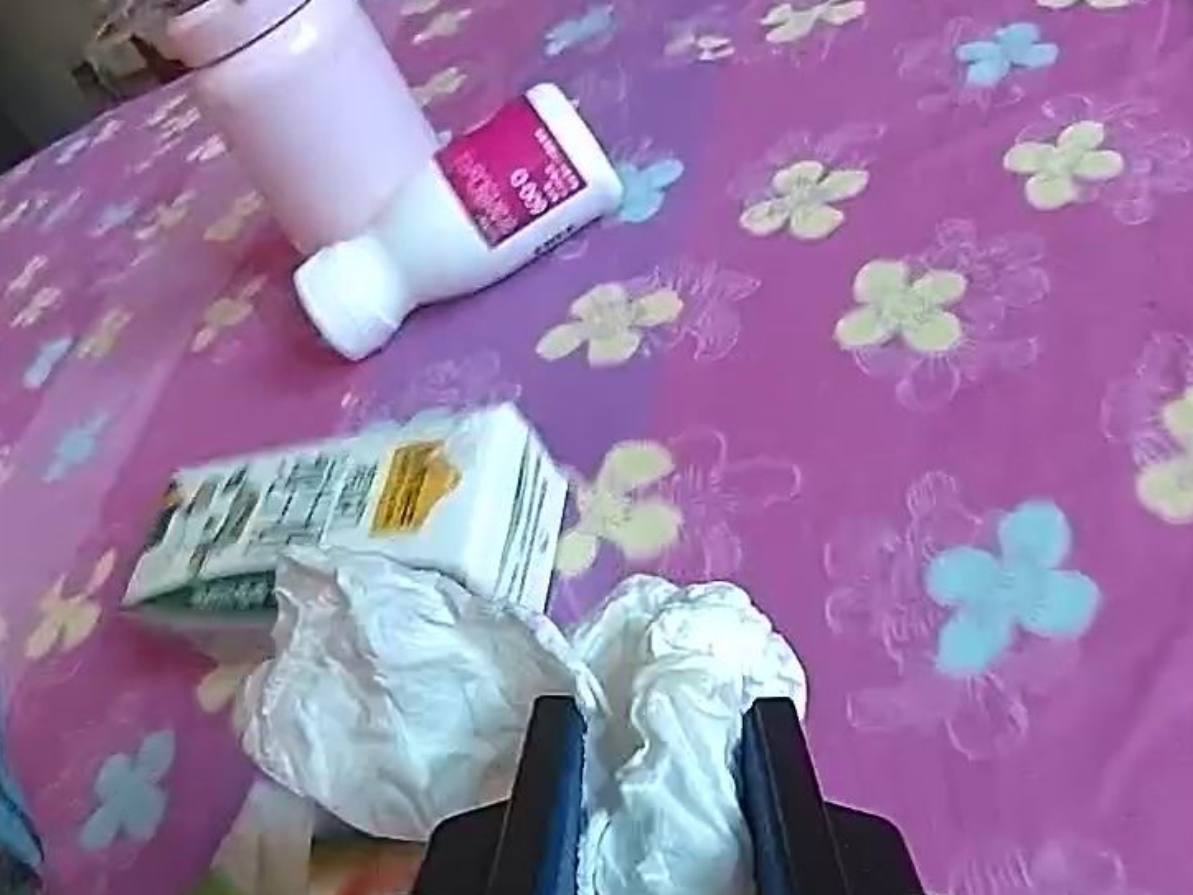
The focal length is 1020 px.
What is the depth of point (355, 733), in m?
0.128
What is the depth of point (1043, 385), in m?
0.233
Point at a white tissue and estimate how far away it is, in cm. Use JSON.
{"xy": [398, 691], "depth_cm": 12.8}
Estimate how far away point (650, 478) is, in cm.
26.2
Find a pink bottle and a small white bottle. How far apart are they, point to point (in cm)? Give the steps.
Pink bottle: at (297, 80), depth ≈ 30.8 cm
Small white bottle: at (527, 177), depth ≈ 31.2 cm
Offset in the image plane ≈ 8.7 cm
Depth offset = 31.2 - 30.8 = 0.4 cm
Total distance = √(offset in the image plane² + depth offset²) = √(8.7² + 0.4²) = 8.7 cm
